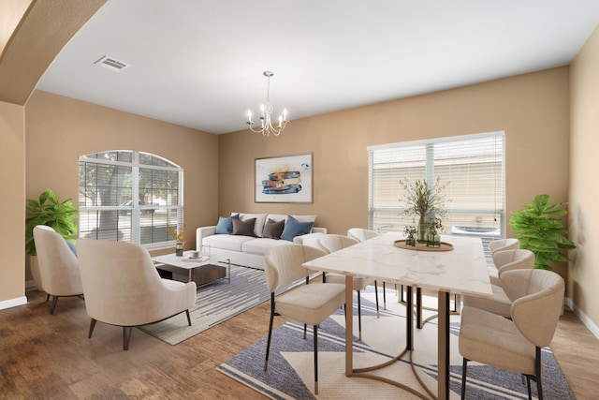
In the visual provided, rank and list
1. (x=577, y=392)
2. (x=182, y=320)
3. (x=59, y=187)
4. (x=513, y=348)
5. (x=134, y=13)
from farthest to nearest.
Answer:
(x=59, y=187) > (x=182, y=320) > (x=134, y=13) > (x=577, y=392) > (x=513, y=348)

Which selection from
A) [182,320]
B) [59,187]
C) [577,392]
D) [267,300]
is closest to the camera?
[577,392]

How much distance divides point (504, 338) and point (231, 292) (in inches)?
120

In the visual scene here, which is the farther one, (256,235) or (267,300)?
(256,235)

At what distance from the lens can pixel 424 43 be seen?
2.90 metres

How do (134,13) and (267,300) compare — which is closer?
(134,13)

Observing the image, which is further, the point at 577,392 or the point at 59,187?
the point at 59,187

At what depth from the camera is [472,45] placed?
296cm

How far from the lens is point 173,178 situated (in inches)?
238

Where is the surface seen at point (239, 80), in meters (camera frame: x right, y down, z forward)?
(-0.82, -1.63, 3.77)

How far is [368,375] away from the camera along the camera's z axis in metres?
1.98

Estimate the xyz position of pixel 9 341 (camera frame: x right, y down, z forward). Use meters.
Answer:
(-2.57, 1.25, 2.46)

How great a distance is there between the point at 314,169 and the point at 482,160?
278 cm

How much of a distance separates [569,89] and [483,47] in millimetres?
1384

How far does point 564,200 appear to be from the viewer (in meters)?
3.40

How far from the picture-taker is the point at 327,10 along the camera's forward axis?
2.41 metres

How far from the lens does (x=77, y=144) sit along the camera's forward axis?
14.8 ft

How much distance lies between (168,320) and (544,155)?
16.0 feet

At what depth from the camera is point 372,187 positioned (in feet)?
16.1

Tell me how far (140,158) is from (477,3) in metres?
5.62

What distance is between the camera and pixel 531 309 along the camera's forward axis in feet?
4.37

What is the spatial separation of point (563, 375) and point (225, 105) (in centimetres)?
514

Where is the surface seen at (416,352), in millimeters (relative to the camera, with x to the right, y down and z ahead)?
(973, 1274, 2314)
